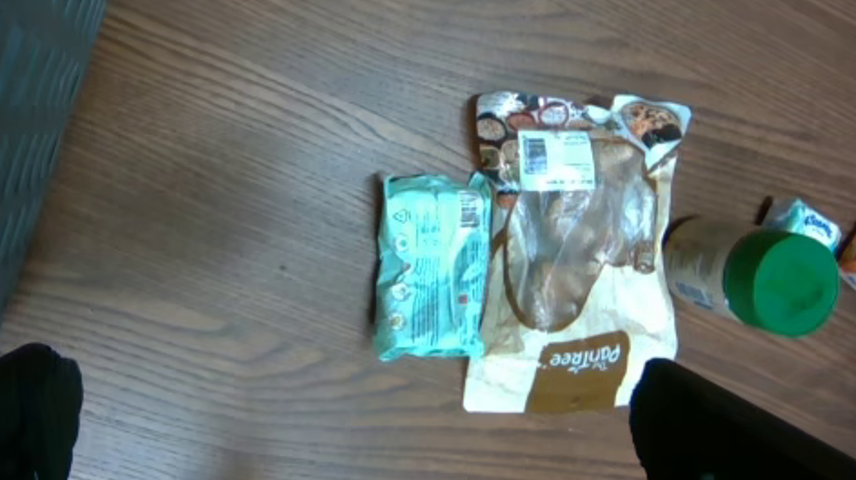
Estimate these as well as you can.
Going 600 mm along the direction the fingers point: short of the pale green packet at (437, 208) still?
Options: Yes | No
No

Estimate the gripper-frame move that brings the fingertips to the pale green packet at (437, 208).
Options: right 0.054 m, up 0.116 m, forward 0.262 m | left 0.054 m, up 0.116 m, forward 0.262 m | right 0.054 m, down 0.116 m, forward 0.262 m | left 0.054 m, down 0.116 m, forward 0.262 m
right 0.054 m, down 0.116 m, forward 0.262 m

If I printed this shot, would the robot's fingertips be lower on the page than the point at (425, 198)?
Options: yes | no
yes

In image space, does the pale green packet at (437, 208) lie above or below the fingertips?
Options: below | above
above

